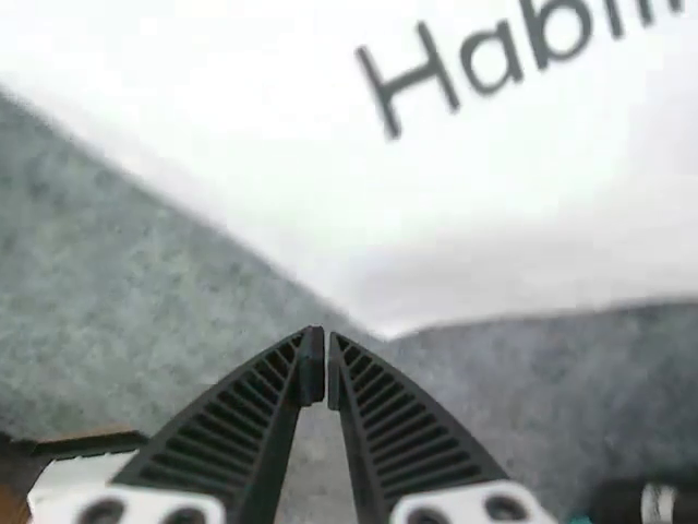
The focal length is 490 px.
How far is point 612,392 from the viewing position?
0.168 meters

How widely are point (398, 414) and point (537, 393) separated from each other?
0.093 m

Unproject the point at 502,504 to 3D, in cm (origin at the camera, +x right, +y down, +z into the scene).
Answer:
(2.1, 3.7, 7.4)

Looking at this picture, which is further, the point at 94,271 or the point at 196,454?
the point at 94,271

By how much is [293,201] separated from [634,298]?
0.105 metres

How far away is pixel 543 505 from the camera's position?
20.6cm

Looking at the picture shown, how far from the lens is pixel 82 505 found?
6.9cm

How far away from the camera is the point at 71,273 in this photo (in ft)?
0.541

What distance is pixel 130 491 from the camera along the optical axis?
0.072 m

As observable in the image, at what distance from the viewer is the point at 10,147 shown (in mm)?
142

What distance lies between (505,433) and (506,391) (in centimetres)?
2.3

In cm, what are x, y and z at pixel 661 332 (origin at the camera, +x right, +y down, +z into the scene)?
(9.4, 2.2, 15.3)

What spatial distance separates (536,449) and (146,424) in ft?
0.512

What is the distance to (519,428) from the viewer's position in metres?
0.183

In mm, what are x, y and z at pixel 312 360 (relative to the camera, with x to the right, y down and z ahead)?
(-12, 24, 120)

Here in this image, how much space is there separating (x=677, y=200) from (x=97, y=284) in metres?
0.177

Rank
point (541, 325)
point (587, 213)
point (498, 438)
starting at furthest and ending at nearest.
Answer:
point (498, 438)
point (541, 325)
point (587, 213)

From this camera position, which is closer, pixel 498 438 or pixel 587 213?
pixel 587 213

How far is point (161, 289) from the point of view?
165mm

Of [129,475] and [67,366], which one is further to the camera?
[67,366]

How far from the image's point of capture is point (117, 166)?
14.2 centimetres

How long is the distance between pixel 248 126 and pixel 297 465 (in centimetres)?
14.5

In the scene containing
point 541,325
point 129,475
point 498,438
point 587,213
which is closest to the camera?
point 129,475
